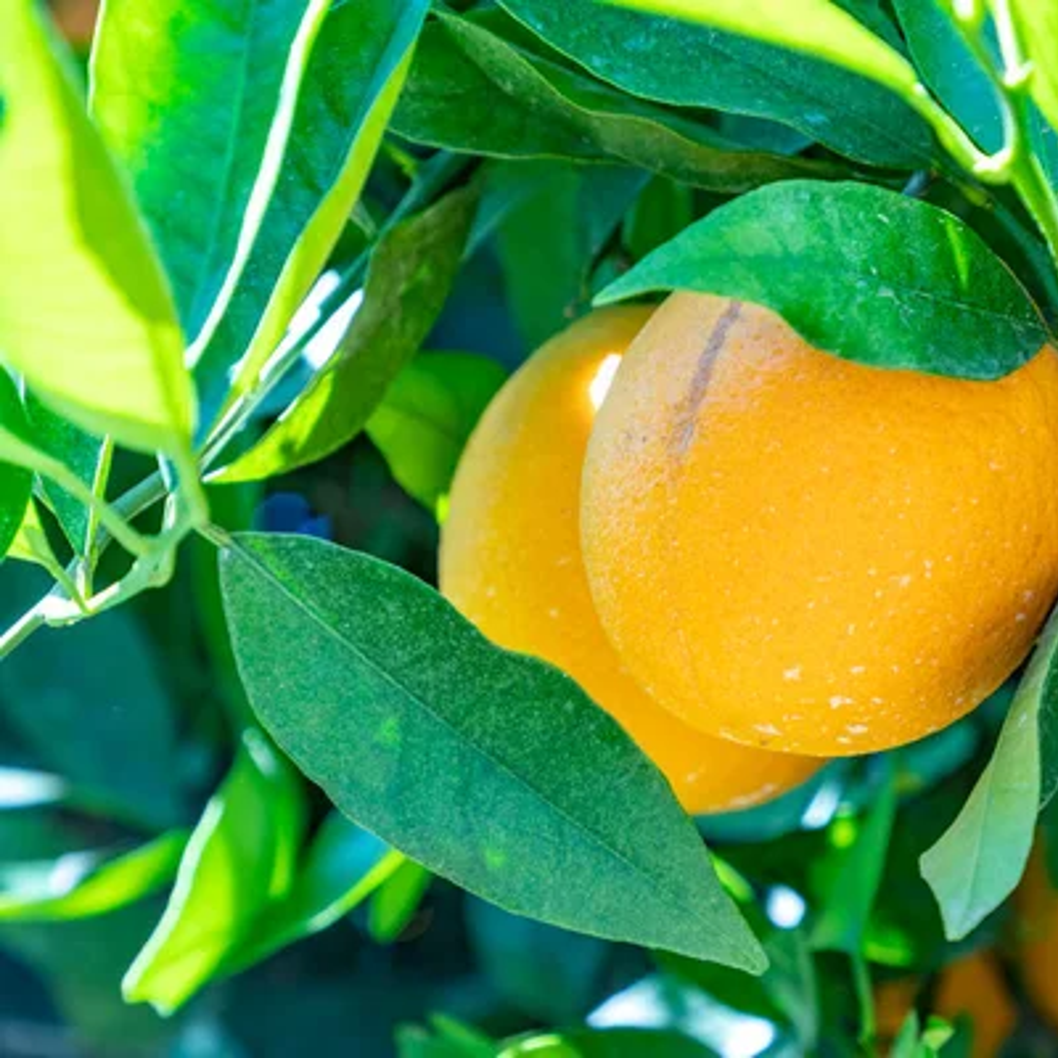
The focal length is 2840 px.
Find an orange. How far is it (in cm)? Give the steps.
Pixel: (548, 564)
Edge pixels: (501, 395), (686, 808)
Apparent size = sqrt((686 - 501)**2 + (808 - 395)**2) = 453 px
Real size ~ 7.1 cm
Depth = focal length * real size / apparent size = 2840 * 7.1 / 453 = 44.5 cm
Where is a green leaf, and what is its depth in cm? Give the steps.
Pixel: (466, 752)
Edge pixels: (223, 567), (757, 969)
Apparent size = sqrt((757 - 223)**2 + (969 - 567)**2) = 668 px
Real size ~ 9.3 cm
Depth = focal length * real size / apparent size = 2840 * 9.3 / 668 = 39.5 cm
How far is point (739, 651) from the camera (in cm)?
39.5
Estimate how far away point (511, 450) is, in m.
0.45
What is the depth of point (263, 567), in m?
0.40
